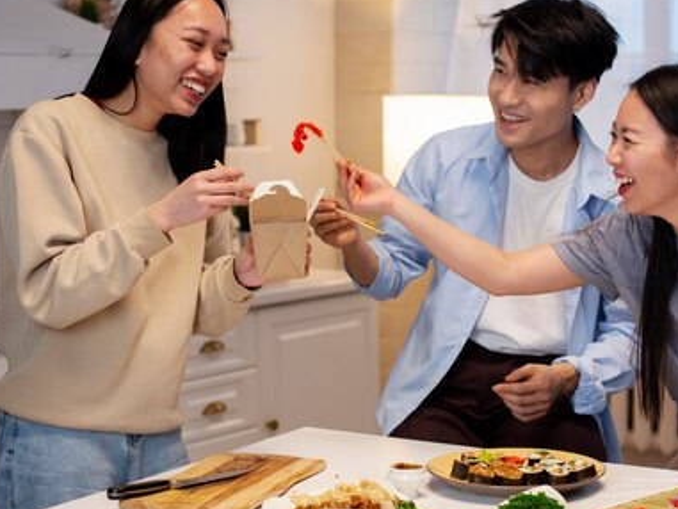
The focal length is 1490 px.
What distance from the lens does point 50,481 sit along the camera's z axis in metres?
2.60

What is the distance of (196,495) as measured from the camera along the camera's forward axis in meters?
2.37

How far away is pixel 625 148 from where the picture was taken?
264cm

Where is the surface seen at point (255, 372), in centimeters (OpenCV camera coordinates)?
(-26, 36, 461)

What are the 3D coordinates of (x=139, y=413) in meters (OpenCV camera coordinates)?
(-0.35, 0.28, 2.66)

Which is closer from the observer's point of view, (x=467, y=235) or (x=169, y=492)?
(x=169, y=492)

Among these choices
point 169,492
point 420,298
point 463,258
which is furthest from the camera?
point 420,298

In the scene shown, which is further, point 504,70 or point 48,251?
point 504,70

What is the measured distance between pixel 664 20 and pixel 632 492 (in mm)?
2782

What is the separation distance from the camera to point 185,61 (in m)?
2.69

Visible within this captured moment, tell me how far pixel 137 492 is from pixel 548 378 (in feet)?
2.90

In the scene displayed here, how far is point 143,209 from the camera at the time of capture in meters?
2.63

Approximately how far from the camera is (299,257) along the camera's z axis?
2.64 m

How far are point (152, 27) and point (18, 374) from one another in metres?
0.66

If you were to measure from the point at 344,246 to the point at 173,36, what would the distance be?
551mm

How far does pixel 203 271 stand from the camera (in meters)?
2.87

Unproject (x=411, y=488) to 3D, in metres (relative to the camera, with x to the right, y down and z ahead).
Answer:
(0.12, 0.38, 2.39)

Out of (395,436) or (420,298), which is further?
(420,298)

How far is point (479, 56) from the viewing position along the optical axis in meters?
5.34

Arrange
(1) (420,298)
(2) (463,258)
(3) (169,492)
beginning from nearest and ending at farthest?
(3) (169,492), (2) (463,258), (1) (420,298)

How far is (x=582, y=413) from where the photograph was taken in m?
2.97

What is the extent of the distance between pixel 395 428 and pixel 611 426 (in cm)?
46

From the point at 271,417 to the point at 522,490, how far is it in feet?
7.79
